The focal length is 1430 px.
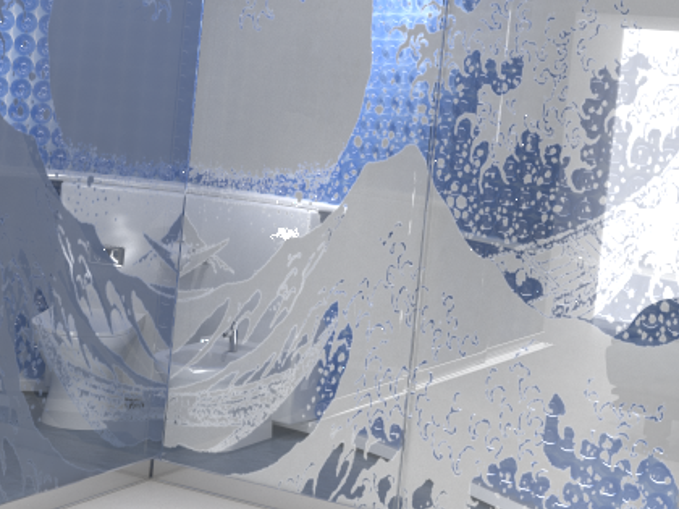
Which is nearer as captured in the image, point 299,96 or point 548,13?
point 548,13

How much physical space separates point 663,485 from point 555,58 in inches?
49.8

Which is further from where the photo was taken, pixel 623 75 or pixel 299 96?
pixel 299 96

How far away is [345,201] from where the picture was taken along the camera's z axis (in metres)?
4.50

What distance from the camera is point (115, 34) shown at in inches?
172

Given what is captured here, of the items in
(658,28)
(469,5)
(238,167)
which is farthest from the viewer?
(238,167)

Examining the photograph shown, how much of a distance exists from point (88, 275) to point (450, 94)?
4.08 ft

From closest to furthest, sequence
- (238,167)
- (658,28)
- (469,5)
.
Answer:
(658,28), (469,5), (238,167)

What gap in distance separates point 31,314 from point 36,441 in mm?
398

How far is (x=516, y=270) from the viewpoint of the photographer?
4.28m

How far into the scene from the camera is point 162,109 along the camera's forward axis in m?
4.65

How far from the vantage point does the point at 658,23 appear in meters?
4.05

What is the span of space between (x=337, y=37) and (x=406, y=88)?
0.96 feet

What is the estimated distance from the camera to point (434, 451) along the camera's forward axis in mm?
4434

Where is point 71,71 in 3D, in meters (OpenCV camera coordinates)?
(-0.79, -0.54, 4.21)

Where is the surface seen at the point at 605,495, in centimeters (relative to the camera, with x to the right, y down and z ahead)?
(77, 69, 419)

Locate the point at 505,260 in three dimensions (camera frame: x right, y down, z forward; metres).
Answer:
(0.50, 0.02, 4.30)

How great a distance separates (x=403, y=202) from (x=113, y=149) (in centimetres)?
91

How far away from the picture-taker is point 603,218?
4.15m

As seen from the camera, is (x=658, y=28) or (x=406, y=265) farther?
(x=406, y=265)

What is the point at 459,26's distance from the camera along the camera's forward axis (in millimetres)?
4325

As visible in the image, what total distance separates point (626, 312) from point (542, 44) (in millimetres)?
822

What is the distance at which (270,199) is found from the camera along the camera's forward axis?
462cm
